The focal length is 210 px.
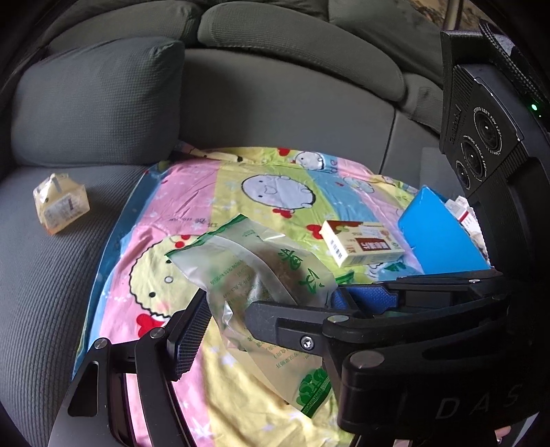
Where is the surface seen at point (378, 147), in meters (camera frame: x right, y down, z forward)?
(0.400, -0.330, 0.693)

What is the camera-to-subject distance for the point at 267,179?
1.645 feet

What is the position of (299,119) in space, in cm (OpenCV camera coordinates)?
(8.1, -36.1, 60.2)

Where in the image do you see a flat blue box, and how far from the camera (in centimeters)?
[444, 233], 31.9 centimeters

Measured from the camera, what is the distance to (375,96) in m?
0.589

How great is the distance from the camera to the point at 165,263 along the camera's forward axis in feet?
0.835

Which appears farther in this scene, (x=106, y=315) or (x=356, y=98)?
(x=356, y=98)

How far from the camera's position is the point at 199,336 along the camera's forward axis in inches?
3.52

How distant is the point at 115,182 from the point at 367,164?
0.798 meters

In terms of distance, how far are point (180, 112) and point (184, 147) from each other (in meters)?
0.120

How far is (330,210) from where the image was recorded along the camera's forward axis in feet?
1.453

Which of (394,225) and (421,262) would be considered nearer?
(421,262)

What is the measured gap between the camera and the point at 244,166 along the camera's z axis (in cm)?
54.0

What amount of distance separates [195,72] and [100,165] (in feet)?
1.224

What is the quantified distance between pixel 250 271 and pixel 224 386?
0.141 metres

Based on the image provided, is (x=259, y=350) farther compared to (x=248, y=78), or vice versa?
(x=248, y=78)

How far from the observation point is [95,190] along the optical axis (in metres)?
0.310

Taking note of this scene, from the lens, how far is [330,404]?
6.41 inches
